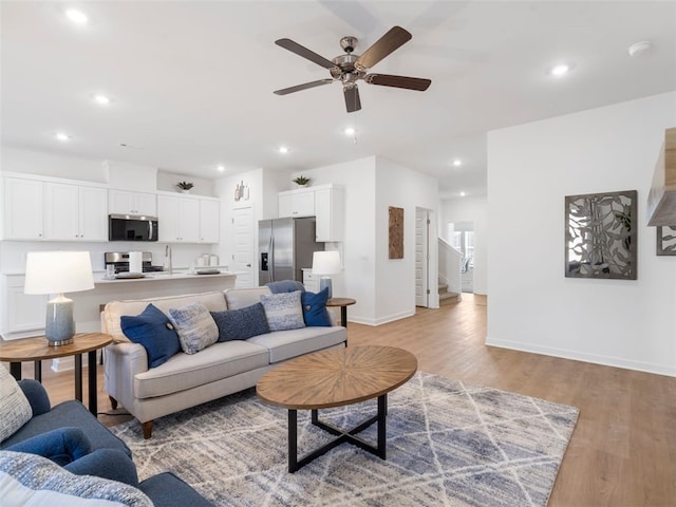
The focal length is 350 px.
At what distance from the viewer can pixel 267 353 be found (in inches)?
113

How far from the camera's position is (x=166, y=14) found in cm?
227

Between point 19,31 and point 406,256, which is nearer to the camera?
point 19,31

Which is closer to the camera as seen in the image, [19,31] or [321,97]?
[19,31]

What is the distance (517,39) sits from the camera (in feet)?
8.38

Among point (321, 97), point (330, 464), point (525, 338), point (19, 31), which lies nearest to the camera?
point (330, 464)

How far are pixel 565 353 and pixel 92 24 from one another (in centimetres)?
529

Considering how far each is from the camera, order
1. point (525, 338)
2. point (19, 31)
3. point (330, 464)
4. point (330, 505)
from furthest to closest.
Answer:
point (525, 338) → point (19, 31) → point (330, 464) → point (330, 505)

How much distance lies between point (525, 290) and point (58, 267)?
4586mm

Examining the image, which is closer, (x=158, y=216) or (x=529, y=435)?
(x=529, y=435)

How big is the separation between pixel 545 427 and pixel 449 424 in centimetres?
65

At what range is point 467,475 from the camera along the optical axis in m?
1.92

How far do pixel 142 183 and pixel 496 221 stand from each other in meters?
5.99

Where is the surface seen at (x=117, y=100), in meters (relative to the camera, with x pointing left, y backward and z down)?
(2.28, -3.60, -1.58)

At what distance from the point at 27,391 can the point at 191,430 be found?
1024 mm

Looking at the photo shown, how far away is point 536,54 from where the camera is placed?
2.74 meters

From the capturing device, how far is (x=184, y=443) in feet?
7.34

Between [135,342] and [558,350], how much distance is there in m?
4.27

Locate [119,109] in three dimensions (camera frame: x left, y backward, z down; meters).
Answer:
(2.39, -3.81, -1.58)

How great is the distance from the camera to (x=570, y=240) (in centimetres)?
391

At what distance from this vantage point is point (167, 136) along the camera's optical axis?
477 cm

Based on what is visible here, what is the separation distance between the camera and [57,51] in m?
2.70

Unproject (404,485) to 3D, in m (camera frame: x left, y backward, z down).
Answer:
(-0.35, -1.84, 1.23)
